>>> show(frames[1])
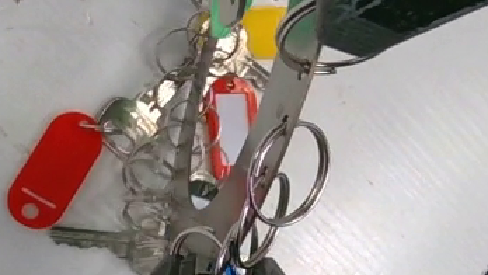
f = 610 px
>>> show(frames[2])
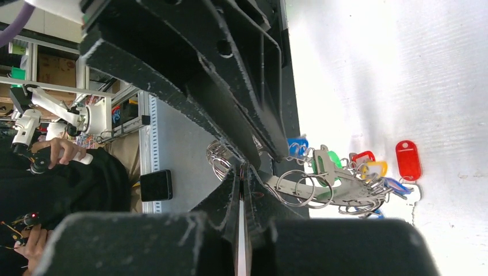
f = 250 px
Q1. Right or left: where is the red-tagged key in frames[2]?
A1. Right.

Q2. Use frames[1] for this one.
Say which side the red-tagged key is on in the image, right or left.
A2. Left.

